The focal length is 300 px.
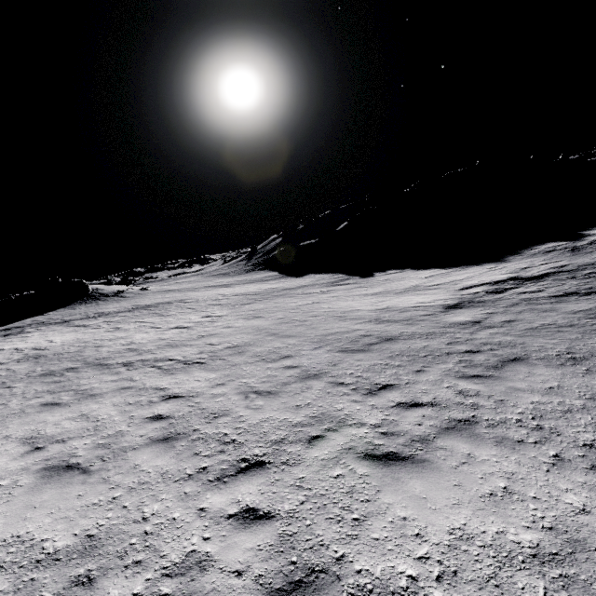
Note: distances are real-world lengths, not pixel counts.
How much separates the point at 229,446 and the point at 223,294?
29.5 meters

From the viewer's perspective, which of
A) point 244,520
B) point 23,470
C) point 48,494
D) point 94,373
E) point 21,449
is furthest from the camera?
point 94,373

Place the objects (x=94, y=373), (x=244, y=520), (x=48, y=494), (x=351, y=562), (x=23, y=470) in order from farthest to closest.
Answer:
(x=94, y=373) → (x=23, y=470) → (x=48, y=494) → (x=244, y=520) → (x=351, y=562)

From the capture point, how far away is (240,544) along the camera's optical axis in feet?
12.3

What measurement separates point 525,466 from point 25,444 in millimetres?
9737

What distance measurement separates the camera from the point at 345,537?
3.74 metres

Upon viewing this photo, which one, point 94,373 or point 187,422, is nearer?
point 187,422

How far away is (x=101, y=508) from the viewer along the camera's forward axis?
4.50 metres

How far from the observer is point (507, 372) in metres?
7.89

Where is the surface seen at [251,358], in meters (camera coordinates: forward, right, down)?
(11.15, -1.72, 2.28)

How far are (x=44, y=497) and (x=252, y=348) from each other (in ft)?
26.3

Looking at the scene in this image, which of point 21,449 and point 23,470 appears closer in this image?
point 23,470

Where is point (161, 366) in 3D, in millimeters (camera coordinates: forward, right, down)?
(11352, -5197, 2607)

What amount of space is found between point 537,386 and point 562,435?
1972 mm

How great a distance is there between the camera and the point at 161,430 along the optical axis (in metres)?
6.64

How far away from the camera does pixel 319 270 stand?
47.2 meters

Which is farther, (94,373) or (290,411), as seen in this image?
(94,373)

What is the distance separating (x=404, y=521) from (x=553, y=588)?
149 cm

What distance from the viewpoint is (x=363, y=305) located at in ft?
62.3

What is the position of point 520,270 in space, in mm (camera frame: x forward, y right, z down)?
(21344, 15908, -1968)

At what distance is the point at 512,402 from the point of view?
650 centimetres

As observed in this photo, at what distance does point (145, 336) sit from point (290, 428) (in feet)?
44.9

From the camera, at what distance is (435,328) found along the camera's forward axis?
1249cm
